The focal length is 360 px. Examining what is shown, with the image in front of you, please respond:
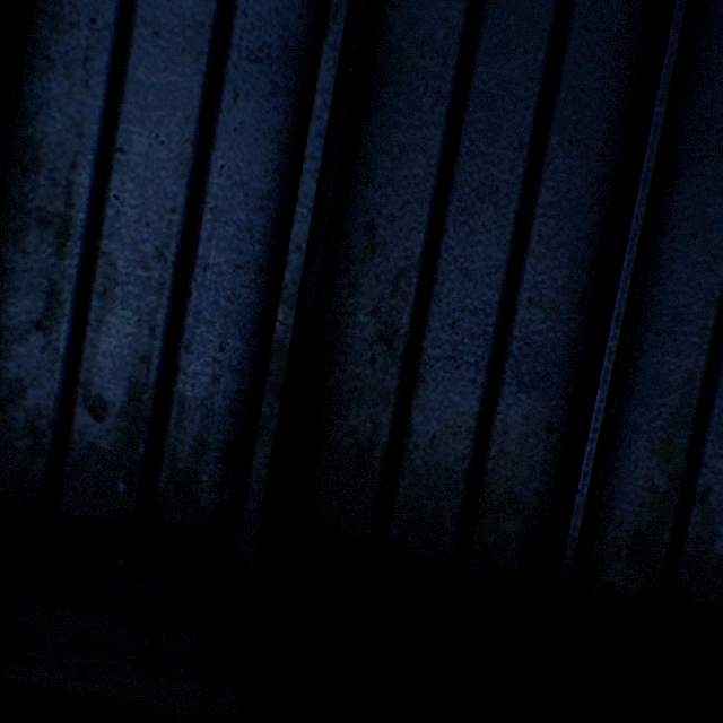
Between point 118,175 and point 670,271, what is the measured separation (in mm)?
2595

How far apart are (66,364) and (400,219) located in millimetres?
1664

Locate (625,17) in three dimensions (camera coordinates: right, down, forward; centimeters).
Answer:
(122, -159, 167)

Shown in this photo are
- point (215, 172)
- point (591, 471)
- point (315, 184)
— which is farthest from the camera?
point (591, 471)

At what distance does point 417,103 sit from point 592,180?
2.92 ft

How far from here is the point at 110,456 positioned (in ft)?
5.47

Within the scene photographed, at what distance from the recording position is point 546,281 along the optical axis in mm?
1702

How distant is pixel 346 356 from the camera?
66.3 inches

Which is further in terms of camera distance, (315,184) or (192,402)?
(192,402)

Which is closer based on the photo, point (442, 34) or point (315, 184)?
point (315, 184)

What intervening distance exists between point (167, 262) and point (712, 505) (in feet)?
9.34

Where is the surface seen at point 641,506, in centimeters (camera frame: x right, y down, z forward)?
(136, 71, 176)

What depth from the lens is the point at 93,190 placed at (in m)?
1.62

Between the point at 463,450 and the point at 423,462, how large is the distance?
0.20 meters

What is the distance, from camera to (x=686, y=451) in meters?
1.76

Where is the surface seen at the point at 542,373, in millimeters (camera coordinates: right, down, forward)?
(862, 56, 1719)

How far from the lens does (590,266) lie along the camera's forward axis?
5.60 feet

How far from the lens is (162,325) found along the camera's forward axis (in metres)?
1.65

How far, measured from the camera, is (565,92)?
167cm

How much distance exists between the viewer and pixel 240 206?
164cm

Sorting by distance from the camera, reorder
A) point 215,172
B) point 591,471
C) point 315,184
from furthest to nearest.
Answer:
point 591,471 → point 215,172 → point 315,184

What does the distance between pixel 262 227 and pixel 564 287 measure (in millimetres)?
1433
